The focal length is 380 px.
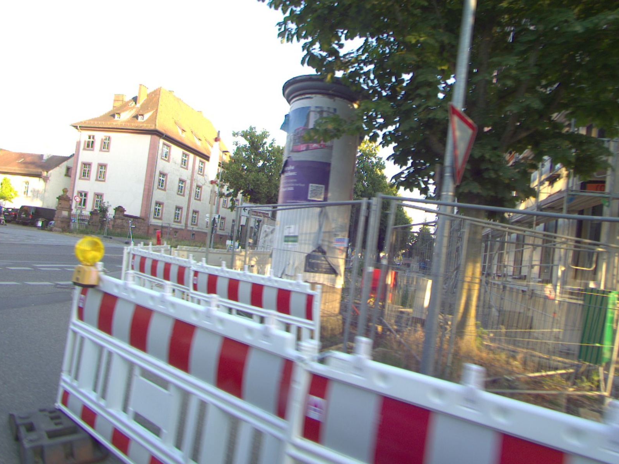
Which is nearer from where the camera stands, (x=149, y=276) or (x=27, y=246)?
(x=149, y=276)

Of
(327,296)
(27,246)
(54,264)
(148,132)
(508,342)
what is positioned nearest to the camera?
(327,296)

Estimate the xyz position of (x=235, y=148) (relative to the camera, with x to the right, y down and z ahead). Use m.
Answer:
(-7.74, -8.42, 40.48)

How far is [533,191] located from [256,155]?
3528 cm

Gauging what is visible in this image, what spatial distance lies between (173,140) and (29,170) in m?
18.7

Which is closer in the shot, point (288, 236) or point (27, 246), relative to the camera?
point (288, 236)

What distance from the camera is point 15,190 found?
4178cm

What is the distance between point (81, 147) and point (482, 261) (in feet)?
166

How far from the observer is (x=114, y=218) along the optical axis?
38.9m

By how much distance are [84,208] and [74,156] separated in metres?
9.39

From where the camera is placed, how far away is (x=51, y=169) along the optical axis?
47231mm

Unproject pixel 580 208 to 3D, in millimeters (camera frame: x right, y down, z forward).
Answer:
(6403, -521, 8828)

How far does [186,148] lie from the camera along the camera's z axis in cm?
4801

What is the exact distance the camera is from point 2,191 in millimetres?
41071

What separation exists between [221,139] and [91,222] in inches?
1390

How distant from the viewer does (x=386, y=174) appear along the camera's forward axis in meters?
64.8

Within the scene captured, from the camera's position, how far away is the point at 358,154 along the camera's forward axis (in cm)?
699

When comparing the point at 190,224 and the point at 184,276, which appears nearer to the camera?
the point at 184,276

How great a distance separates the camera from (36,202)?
4706 centimetres

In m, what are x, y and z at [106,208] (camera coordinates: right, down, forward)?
(-19.80, -2.18, 37.99)

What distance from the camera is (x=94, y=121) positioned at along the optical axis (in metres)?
46.2

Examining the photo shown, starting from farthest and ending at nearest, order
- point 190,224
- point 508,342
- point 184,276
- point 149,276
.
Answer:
point 190,224, point 508,342, point 149,276, point 184,276

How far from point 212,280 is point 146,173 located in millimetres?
42344
